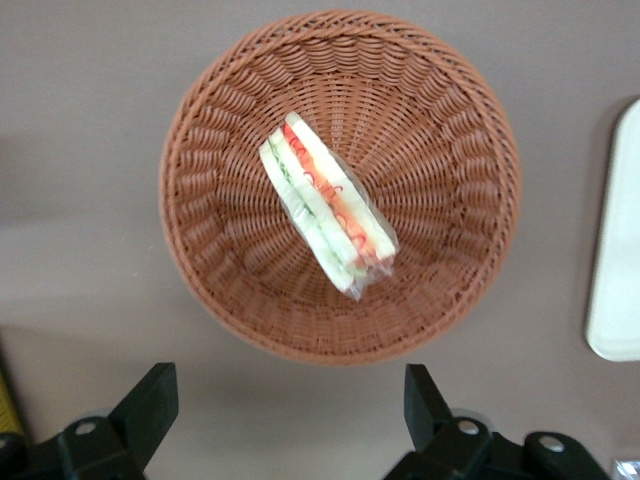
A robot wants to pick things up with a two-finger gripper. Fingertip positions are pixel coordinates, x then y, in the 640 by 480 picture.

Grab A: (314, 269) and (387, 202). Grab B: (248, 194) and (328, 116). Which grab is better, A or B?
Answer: A

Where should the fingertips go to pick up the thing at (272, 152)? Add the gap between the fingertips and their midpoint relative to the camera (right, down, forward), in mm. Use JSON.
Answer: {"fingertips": [[291, 258], [381, 176]], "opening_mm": 87, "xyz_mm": [8, -18, 273]}

